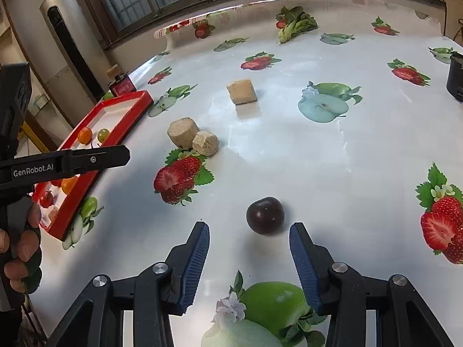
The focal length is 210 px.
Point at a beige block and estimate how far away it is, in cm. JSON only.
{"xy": [241, 90], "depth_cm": 25.4}
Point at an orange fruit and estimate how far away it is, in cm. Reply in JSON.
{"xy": [85, 135], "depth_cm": 33.7}
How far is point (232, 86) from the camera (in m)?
0.255
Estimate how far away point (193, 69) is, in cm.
41.5
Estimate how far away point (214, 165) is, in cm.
21.7
